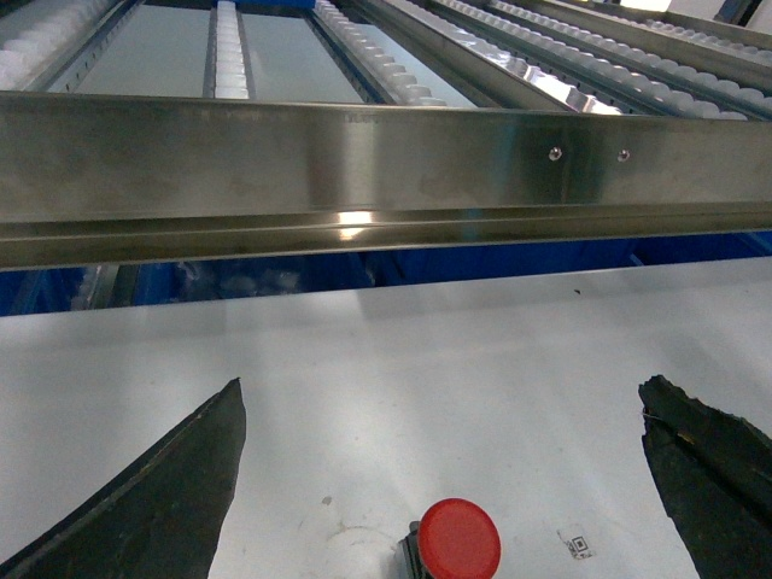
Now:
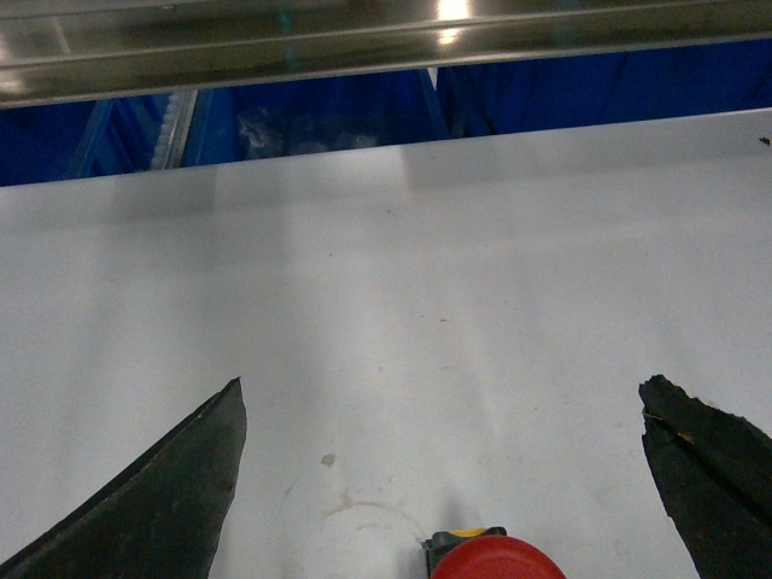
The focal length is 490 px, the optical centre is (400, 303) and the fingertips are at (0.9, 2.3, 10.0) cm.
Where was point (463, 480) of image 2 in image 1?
[417, 507]
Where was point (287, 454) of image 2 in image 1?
[297, 498]
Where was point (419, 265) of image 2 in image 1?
[376, 370]
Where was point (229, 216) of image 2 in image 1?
[237, 336]
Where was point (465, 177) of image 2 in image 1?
[401, 311]
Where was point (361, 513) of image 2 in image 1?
[352, 534]
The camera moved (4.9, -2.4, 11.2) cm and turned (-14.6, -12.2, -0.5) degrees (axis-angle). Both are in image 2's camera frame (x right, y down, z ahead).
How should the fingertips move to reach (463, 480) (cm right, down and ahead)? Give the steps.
Same point in image 1: (417, 507)
Lens distortion: small
Without the rotation = (417, 507) rotated by (14.6, 12.2, 0.5) degrees = (518, 376)
Parallax in y = 376 - 480 = -104 px
Pixels from centre = 376 - 303 = 73 px
Depth = (focal length · move down - pixels from centre · move ahead) / parallax = (490 · (-2.4) - 73 · 11.2) / (-104) = (-1176 - 817.6) / (-104) = -1993.6 / (-104) = 19.2 cm
Right of the camera = (x - centre x) · depth / focal length = (463 - 400) · 19.2 / 490 = 2.5 cm
Down from the camera = (y - centre y) · depth / focal length = (480 - 303) · 19.2 / 490 = 6.9 cm
Offset = (right, down, depth) - fingertips = (2.5, 6.9, 19.2) - (0.9, 2.3, 10.0) = (1.6, 4.6, 9.2) cm
Between the fingers? no
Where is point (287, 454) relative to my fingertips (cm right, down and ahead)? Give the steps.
Same point in image 1: (297, 498)
Lens distortion: small
Without the rotation = (297, 498) rotated by (14.6, 12.2, 0.5) degrees = (405, 361)
Parallax in x = 405 - 287 = 118 px
Pixels from centre = 405 - 400 = 5 px
Depth = (focal length · move right - pixels from centre · move ahead) / parallax = (490 · 4.9 - 5 · 11.2) / 118 = (2401 - 56) / 118 = 2345 / 118 = 19.9 cm
Right of the camera = (x - centre x) · depth / focal length = (287 - 400) · 19.9 / 490 = -4.6 cm
Down from the camera = (y - centre y) · depth / focal length = (454 - 303) · 19.9 / 490 = 6.1 cm
Offset = (right, down, depth) - fingertips = (-4.6, 6.1, 19.9) - (0.9, 2.3, 10.0) = (-5.5, 3.8, 9.9) cm
Between the fingers? no
